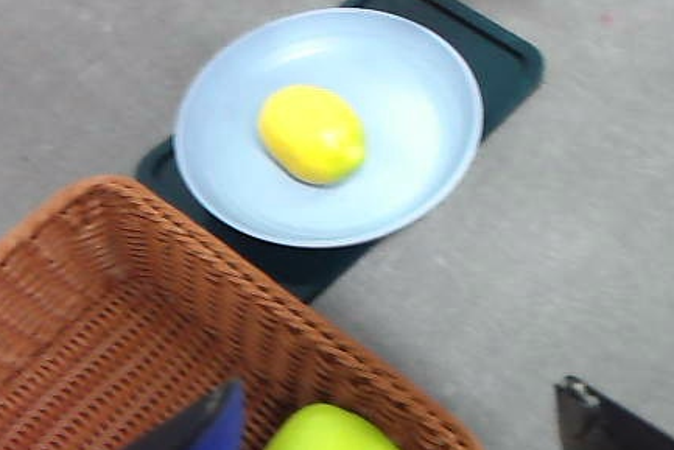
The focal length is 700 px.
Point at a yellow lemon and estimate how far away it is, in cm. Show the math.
Pixel: (308, 136)
Edge pixels: (277, 92), (349, 176)
Span in pixels = √((349 − 277)² + (176 − 92)²) = 111 px
True span ≈ 6.9 cm
Distance = focal length × true span ÷ span in pixels = 700 × 6.9 ÷ 111 = 43.5 cm
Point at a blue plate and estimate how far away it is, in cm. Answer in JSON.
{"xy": [421, 119], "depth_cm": 48.8}
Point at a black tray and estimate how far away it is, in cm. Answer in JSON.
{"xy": [506, 41], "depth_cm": 51.8}
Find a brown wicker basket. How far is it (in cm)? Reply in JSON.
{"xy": [80, 323], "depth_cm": 42.5}
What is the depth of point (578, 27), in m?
0.529
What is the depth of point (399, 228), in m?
0.454
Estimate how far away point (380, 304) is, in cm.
42.9
